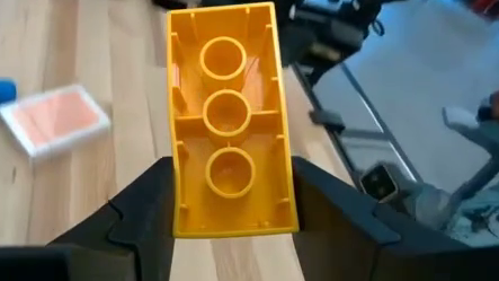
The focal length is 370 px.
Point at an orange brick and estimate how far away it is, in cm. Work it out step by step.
Location: (230, 120)
Opposite edges: (223, 6), (236, 236)
Apparent size = sqrt((236 - 223)^2 + (236 - 6)^2) = 230 px
Physical size ≈ 6.5 cm
Depth = focal length * physical size / apparent size = 370 * 6.5 / 230 = 10.5 cm
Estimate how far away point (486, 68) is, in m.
3.716
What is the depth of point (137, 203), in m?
0.075
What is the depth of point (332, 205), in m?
0.074
